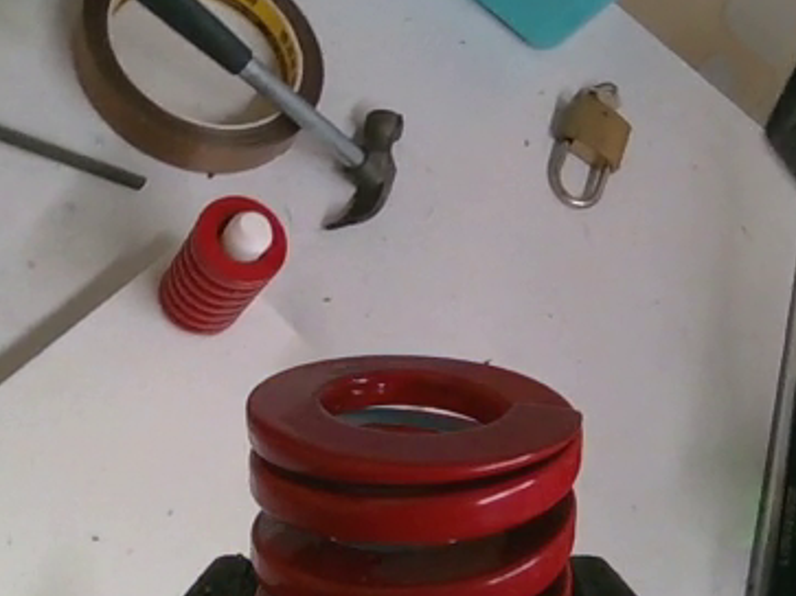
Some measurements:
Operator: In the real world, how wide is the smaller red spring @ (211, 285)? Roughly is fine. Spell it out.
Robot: Three centimetres.
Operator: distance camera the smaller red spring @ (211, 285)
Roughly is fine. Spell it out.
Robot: Twenty-seven centimetres.
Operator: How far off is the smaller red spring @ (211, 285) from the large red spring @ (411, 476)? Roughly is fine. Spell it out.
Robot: Twenty-one centimetres.
